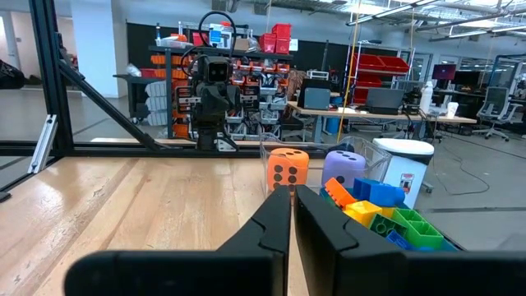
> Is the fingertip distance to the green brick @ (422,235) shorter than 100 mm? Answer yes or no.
no
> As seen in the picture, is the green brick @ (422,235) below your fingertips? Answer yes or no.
yes
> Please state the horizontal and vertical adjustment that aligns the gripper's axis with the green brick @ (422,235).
right by 181 mm, down by 153 mm
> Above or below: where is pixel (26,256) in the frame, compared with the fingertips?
below
